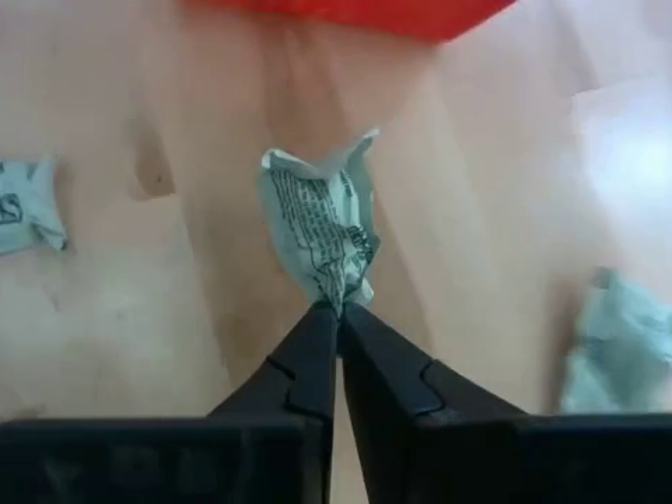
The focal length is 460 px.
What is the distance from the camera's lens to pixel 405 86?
14.4 cm

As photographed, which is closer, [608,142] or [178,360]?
[178,360]

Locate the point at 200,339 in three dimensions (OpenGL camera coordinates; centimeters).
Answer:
(-3.6, -2.3, -11.8)

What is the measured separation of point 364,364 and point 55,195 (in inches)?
3.62

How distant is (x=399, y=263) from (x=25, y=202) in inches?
3.93

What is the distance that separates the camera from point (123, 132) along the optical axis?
0.395 feet

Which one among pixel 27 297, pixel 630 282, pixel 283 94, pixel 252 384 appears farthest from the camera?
pixel 630 282

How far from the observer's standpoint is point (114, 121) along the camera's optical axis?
12.0cm

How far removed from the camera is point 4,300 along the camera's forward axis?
0.107 metres

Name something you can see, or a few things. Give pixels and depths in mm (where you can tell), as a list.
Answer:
- basket [347,11]
- table [139,308]: 116 mm

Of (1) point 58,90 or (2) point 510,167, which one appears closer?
(1) point 58,90

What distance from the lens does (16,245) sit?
109 mm

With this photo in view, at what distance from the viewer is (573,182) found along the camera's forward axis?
15.5cm

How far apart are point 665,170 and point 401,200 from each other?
10.0cm

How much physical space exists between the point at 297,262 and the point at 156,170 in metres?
0.048

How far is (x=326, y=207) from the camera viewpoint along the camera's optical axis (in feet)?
0.355

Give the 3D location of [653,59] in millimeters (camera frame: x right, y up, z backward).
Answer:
(114, 69, -171)

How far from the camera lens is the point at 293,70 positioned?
5.33 inches
